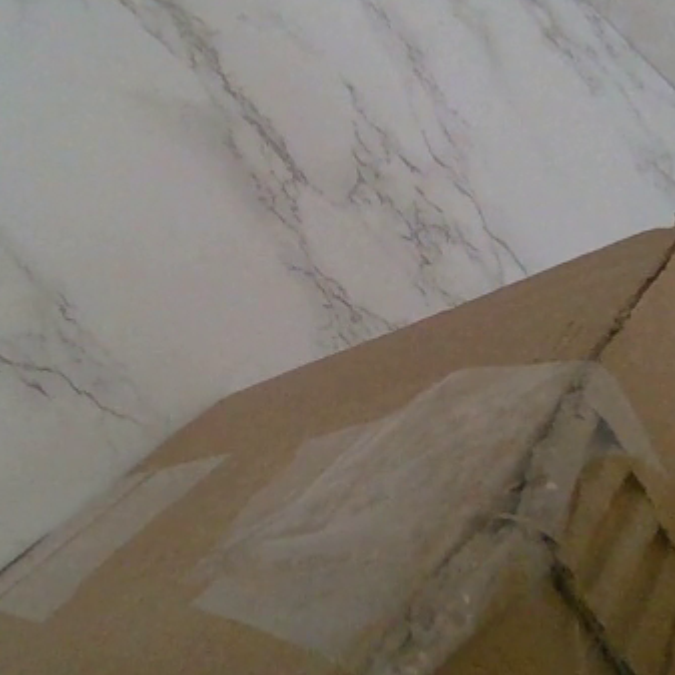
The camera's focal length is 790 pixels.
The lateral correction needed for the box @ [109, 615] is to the left.
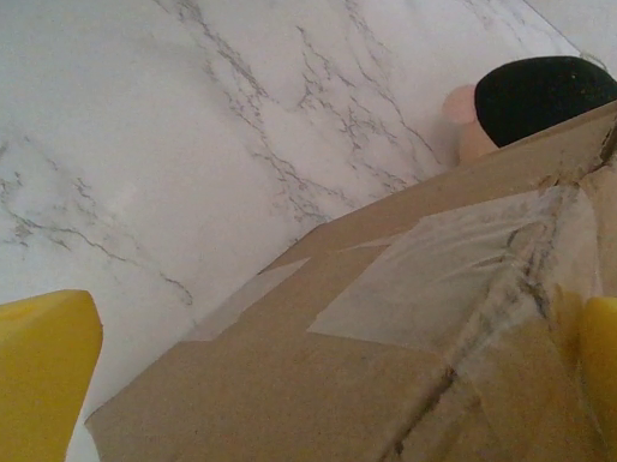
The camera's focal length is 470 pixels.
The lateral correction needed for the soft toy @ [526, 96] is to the right.
